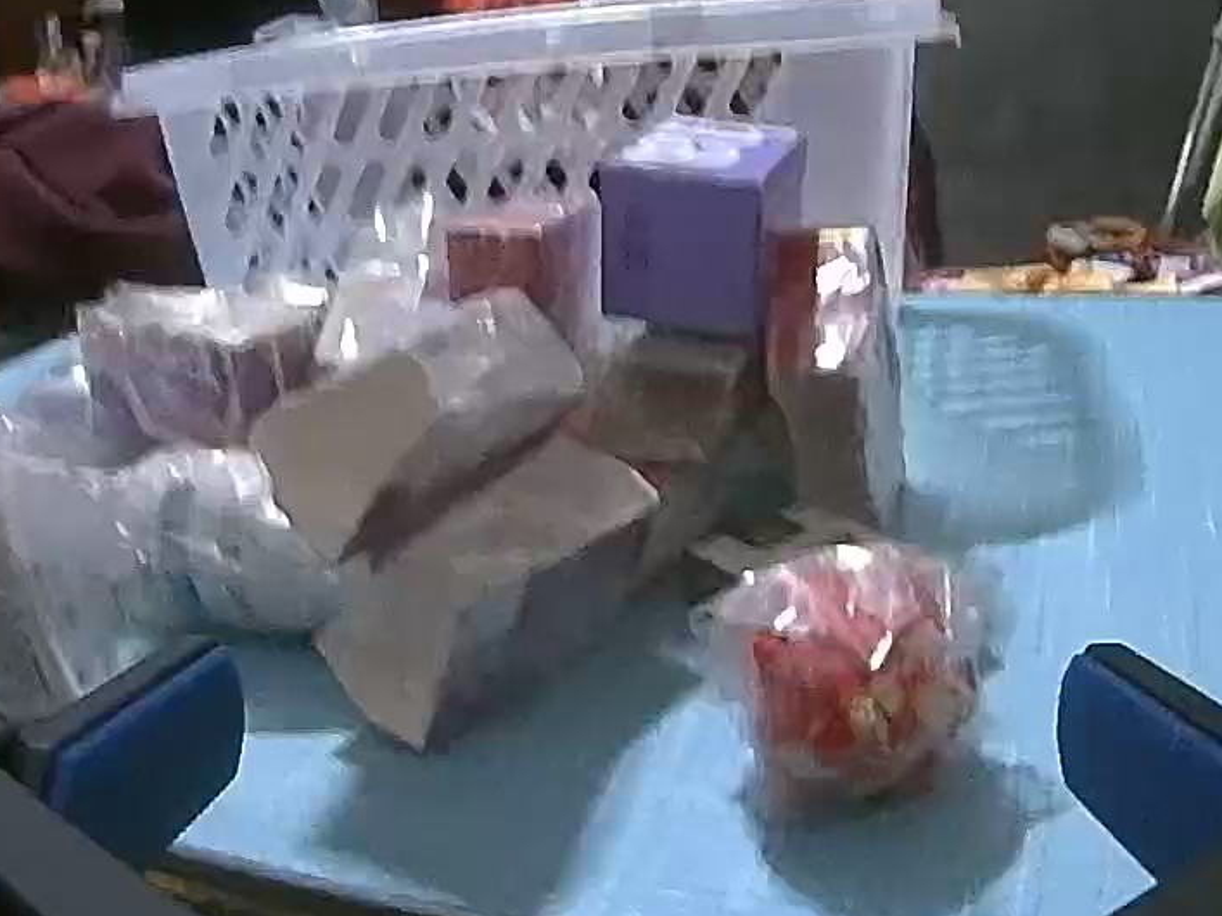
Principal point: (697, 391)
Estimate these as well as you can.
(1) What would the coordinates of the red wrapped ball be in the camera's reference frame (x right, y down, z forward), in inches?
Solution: [1.3, 2.1, 8.1]
